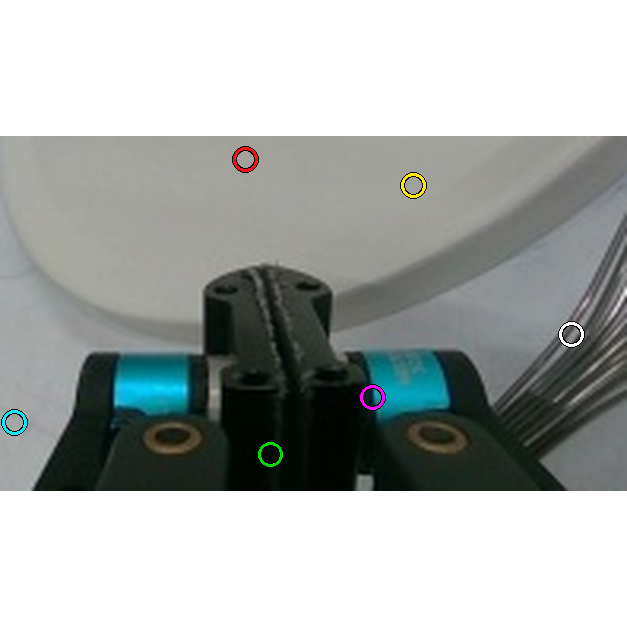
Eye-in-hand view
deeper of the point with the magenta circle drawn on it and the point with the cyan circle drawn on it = The point with the cyan circle drawn on it
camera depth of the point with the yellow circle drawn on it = 5.0 in
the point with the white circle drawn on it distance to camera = 4.7 in
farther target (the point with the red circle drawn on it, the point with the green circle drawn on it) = The point with the red circle drawn on it
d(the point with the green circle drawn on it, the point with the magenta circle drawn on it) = 0.5 in
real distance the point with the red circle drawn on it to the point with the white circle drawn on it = 2.9 in
